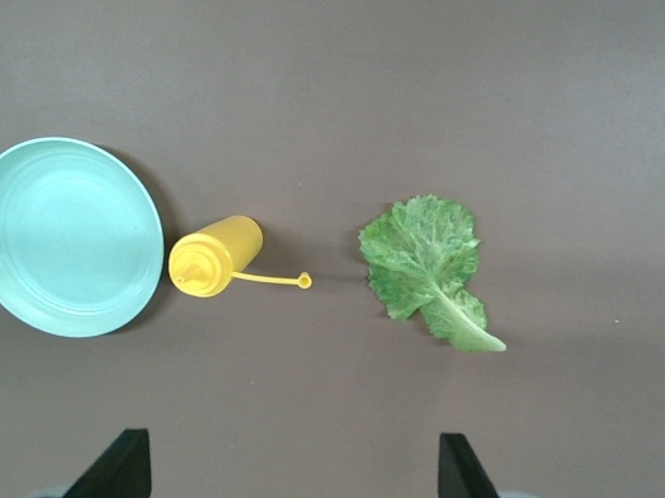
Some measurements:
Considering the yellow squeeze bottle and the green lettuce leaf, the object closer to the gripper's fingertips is the yellow squeeze bottle.
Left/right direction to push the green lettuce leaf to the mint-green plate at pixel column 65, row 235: left.
